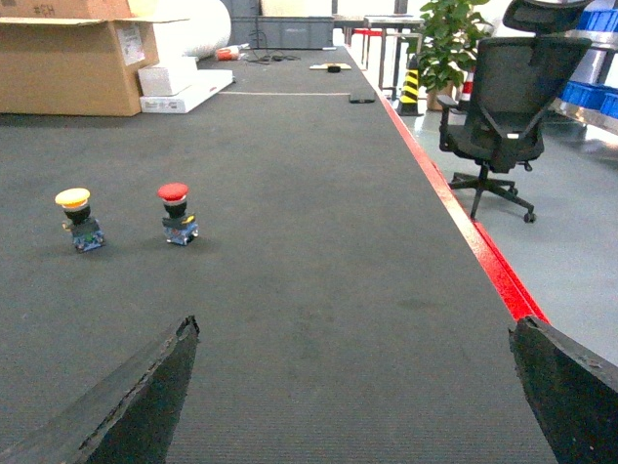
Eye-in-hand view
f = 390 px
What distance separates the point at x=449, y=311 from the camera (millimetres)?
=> 431
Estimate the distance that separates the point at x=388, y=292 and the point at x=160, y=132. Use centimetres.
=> 82.1
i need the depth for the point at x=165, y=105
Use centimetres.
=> 118.7
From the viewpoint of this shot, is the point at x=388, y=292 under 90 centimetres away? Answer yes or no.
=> Yes.
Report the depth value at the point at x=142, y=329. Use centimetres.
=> 40.6
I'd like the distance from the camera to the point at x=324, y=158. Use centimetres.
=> 86.6
